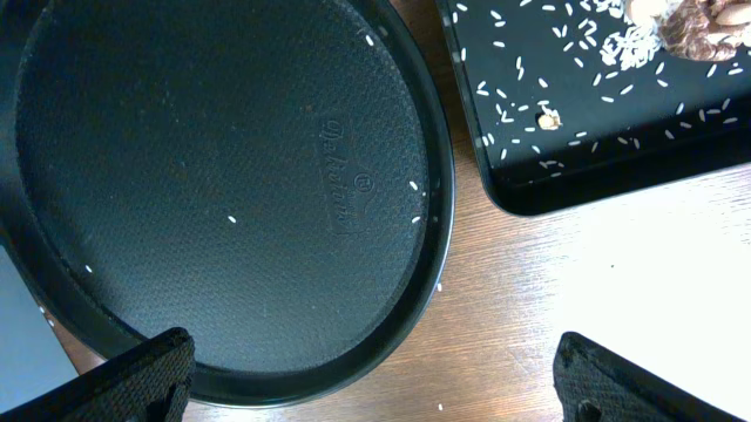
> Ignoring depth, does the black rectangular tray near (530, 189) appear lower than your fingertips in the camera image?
No.
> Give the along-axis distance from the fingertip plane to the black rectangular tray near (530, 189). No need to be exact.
16 centimetres from the fingertips.
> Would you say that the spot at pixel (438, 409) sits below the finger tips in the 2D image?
Yes.
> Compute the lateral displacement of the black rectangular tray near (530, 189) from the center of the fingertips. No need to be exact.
Best guess: 10 centimetres to the right.
